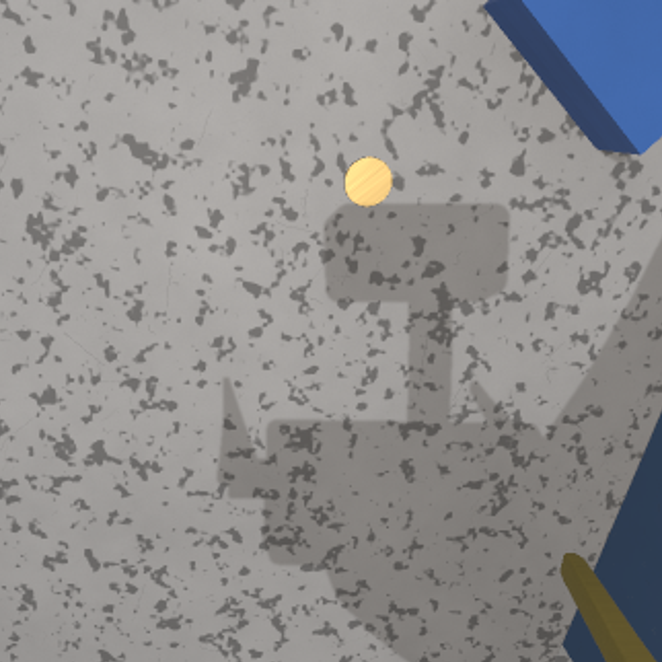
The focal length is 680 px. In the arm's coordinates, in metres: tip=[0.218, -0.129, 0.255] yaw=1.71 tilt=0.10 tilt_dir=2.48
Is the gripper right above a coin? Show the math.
Coin: at (369, 181)
Spot straight below the gripper: (245, 264)
Error right in the image: about 0.055 m
Error up in the image: about 0.039 m
Image right, in the arm's axes = (cos(yaw), sin(yaw)) = (cos(1.71), sin(1.71)) = (-0.139, 0.990)
Image up, in the arm's axes = (-sin(yaw), cos(yaw)) = (-0.990, -0.139)
Move = error right * image right + error up * image up = 0.055 * (-0.139, 0.990) + 0.039 * (-0.990, -0.139) = (-0.046, 0.049) m
Goal = tip + move = (0.218, -0.129) + (-0.046, 0.049) = (0.172, -0.080) m
Distance to move = sqrt((-0.046)^2 + 0.049^2) = 0.067 m
Lined up (within 0.02 m)? 0.067 >= 0.02, so no
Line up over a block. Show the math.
Block: at (626, 60)
Spot straight below the gripper: (245, 264)
Error right in the image: about 0.142 m
Error up in the image: about 0.087 m
Image right, in the arm's axes = (cos(yaw), sin(yaw)) = (cos(1.71), sin(1.71)) = (-0.139, 0.990)
Image up, in the arm's axes = (-sin(yaw), cos(yaw)) = (-0.990, -0.139)
Move = error right * image right + error up * image up = 0.142 * (-0.139, 0.990) + 0.087 * (-0.990, -0.139) = (-0.106, 0.128) m
Goal = tip + move = (0.218, -0.129) + (-0.106, 0.128) = (0.112, -0.001) m
Distance to move = sqrt((-0.106)^2 + 0.128^2) = 0.166 m
Lined up before moving (within 0.02 m)? 0.166 >= 0.02, so no
